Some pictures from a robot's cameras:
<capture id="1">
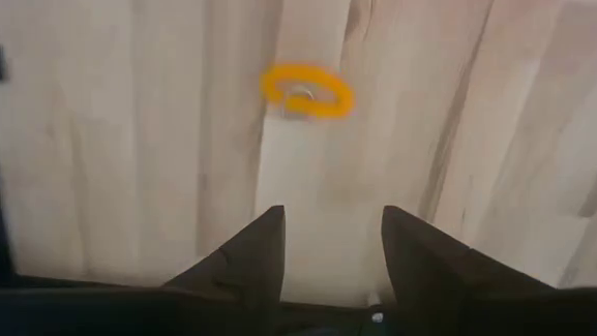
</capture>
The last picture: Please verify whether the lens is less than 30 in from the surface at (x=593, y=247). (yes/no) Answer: yes
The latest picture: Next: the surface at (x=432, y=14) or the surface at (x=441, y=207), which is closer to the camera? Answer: the surface at (x=432, y=14)
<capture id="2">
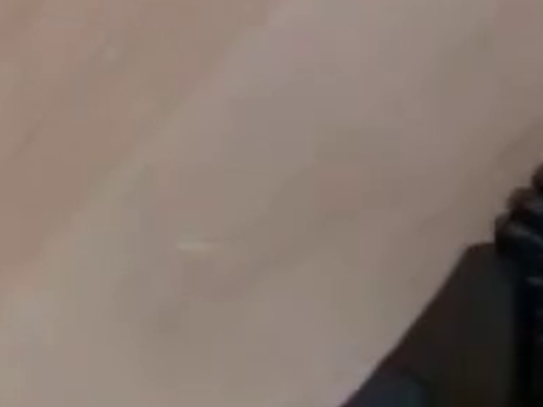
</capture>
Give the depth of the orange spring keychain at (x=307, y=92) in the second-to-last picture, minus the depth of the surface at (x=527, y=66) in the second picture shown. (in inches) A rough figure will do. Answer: 6 in
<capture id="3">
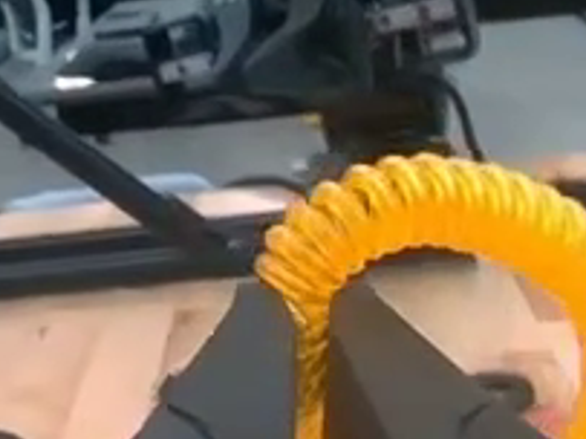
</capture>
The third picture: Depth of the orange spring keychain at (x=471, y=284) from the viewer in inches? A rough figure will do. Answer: 25 in
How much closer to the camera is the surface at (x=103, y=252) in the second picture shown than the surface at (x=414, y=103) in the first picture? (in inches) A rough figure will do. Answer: 5 in
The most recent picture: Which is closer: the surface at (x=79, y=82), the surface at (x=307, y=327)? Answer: the surface at (x=307, y=327)
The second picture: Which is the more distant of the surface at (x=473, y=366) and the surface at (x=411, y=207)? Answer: the surface at (x=411, y=207)
